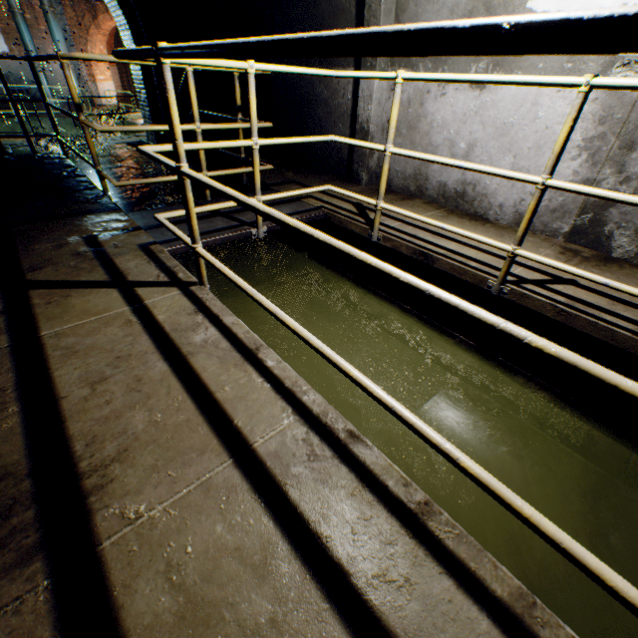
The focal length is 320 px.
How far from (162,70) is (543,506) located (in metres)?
3.27

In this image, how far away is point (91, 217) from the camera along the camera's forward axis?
10.0 feet

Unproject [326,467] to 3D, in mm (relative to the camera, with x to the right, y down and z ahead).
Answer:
(28, 547, 1180)

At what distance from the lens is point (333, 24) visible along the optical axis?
4180 mm

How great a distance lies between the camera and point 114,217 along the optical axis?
3082 millimetres

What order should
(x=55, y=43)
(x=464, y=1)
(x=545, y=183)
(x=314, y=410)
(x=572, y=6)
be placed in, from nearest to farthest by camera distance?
1. (x=314, y=410)
2. (x=545, y=183)
3. (x=572, y=6)
4. (x=464, y=1)
5. (x=55, y=43)

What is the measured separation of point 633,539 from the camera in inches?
76.3

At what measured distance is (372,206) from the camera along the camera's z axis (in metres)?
3.80

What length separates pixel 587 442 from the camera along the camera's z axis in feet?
7.65

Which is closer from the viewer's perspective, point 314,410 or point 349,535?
point 349,535

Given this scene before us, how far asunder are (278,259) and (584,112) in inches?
139

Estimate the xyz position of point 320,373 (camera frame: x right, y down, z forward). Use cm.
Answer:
(1, 50, 292)

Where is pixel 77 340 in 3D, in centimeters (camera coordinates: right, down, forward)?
(-126, 11, 166)

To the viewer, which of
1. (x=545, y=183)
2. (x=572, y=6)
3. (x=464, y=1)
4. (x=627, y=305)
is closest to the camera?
(x=545, y=183)

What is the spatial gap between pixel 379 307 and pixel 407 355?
2.24 ft

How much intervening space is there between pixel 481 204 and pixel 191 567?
13.3 ft

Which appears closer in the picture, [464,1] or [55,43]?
[464,1]

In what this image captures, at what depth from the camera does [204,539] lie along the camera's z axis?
0.97 meters

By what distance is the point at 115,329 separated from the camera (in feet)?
5.74

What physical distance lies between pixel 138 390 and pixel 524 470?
8.32 ft

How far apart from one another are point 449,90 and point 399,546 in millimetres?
4199

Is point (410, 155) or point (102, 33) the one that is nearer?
point (410, 155)

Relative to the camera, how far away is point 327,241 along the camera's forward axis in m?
1.03
